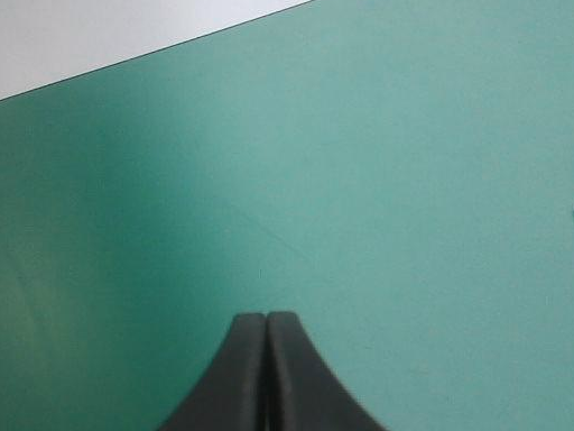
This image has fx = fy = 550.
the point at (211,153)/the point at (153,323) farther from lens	the point at (211,153)
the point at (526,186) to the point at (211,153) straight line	0.30 m
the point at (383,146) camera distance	0.54 m
